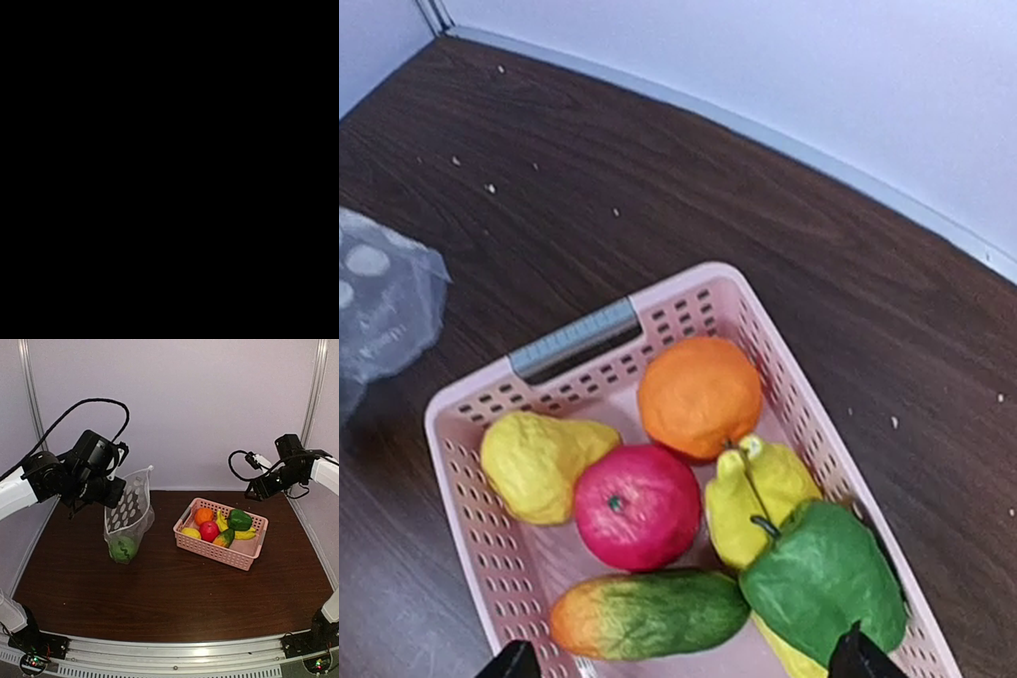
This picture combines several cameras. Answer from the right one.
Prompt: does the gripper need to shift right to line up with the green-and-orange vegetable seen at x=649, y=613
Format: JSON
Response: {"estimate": false}

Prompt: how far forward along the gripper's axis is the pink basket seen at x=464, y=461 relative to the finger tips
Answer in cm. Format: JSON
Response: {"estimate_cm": 20.6}

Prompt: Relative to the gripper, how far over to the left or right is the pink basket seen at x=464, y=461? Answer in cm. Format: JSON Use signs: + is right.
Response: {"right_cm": -13.5}

